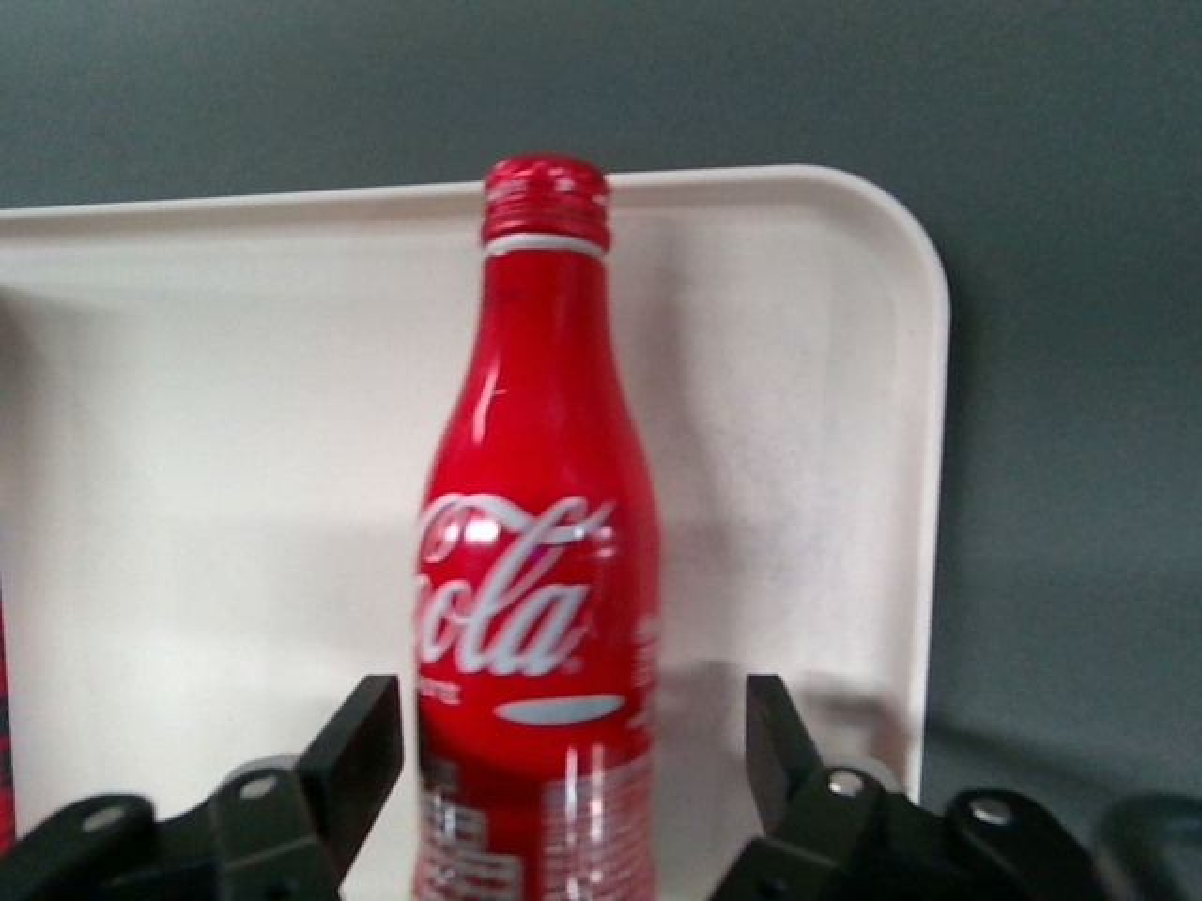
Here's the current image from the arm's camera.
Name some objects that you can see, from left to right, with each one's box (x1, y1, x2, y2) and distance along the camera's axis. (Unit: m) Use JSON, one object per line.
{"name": "white plastic tray", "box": [0, 167, 948, 901], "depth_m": 0.222}
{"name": "red coca-cola bottle", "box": [413, 154, 659, 901], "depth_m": 0.130}

